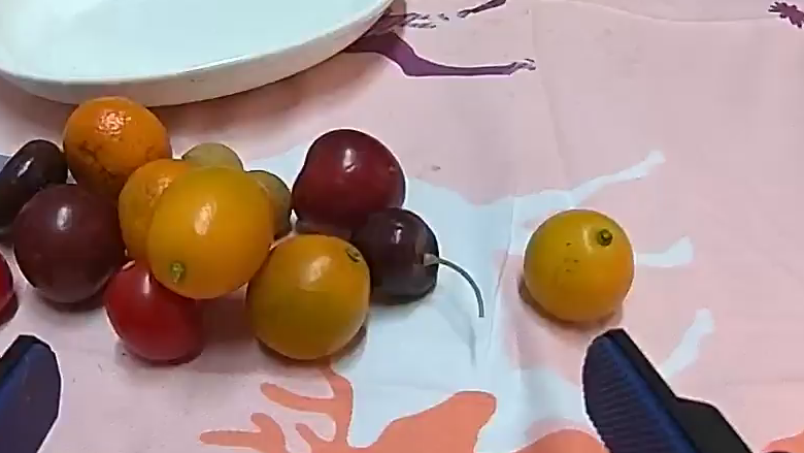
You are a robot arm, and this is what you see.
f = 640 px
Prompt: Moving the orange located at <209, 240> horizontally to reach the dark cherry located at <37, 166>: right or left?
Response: Left.

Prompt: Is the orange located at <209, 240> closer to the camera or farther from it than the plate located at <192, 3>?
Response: Closer.

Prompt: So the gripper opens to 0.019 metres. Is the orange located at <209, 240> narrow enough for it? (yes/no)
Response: No.

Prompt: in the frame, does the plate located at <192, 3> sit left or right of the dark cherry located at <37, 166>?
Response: Right.

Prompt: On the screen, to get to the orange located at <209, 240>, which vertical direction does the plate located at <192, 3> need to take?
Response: Down.

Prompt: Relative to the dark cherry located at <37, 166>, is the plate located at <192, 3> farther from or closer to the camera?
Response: Farther.

